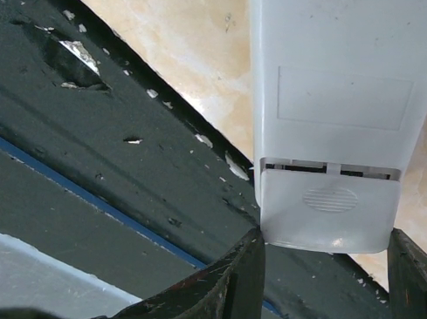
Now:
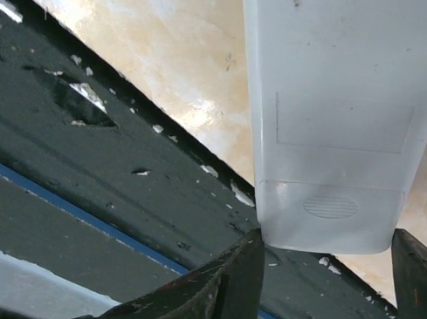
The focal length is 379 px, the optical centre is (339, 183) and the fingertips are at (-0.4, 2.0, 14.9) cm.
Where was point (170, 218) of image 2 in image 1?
[161, 191]
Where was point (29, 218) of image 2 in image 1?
[13, 187]
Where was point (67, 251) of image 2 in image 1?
[53, 225]
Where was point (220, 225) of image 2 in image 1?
[213, 200]
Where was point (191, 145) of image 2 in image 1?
[186, 112]
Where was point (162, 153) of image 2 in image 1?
[156, 121]
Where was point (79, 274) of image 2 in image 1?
[65, 250]
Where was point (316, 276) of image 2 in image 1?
[308, 257]
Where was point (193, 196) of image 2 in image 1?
[186, 168]
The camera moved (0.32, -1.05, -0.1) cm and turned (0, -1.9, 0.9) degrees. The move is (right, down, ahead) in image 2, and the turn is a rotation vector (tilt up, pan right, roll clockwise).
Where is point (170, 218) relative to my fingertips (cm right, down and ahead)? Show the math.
In image 1: (161, 191)
Lens distortion: small
Without the rotation = (161, 191) rotated by (0, 1.9, -0.9) degrees = (176, 194)
Shift in y = 194 - 218 = -24 px
Pixels from centre = 194 - 183 = 11 px
Depth = (focal length * move down - pixels from centre * move ahead) / shift = (379 * (-1.05) - 11 * (-0.1)) / (-24) = (-397.95 - (-1.1)) / (-24) = -396.85 / (-24) = 16.5 cm
Right of the camera = (x - centre x) * depth / focal length = (170 - 339) * 16.5 / 379 = -7.4 cm
Down from the camera = (y - centre y) * depth / focal length = (218 - 183) * 16.5 / 379 = 1.5 cm
From the fingertips = (right, down, depth) - fingertips = (-7.4, 1.5, 16.5) - (-0.4, 2.0, 14.9) = (-7.0, -0.5, 1.6) cm
Between the fingers? no
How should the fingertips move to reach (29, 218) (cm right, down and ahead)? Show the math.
In image 1: (13, 187)
Lens distortion: small
Without the rotation = (13, 187) rotated by (0, 1.9, -0.9) degrees = (34, 192)
Shift in y = 192 - 218 = -26 px
Pixels from centre = 192 - 183 = 9 px
Depth = (focal length * move down - pixels from centre * move ahead) / shift = (379 * (-1.05) - 9 * (-0.1)) / (-26) = (-397.95 - (-0.9)) / (-26) = -397.05 / (-26) = 15.3 cm
Right of the camera ~ -12.7 cm
Down from the camera ~ 1.4 cm
From the fingertips = (right, down, depth) - fingertips = (-12.7, 1.4, 15.3) - (-0.4, 2.0, 14.9) = (-12.3, -0.6, 0.4) cm
Between the fingers? no
